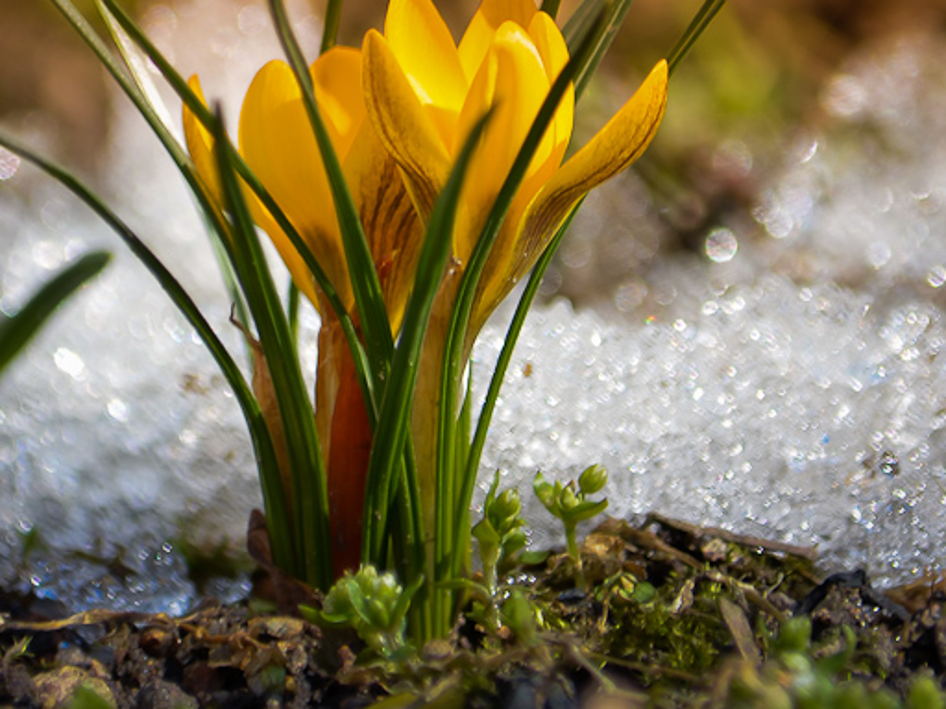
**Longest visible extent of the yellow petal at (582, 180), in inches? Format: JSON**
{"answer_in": 1.6}

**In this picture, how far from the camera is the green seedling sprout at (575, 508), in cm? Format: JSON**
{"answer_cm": 25.1}

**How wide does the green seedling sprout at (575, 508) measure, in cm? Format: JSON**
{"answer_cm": 1.0}

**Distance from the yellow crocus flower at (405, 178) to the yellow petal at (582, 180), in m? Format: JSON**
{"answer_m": 0.023}

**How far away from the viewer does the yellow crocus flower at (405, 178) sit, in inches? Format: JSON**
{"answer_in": 8.8}

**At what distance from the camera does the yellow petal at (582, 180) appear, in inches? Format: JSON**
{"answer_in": 8.9}

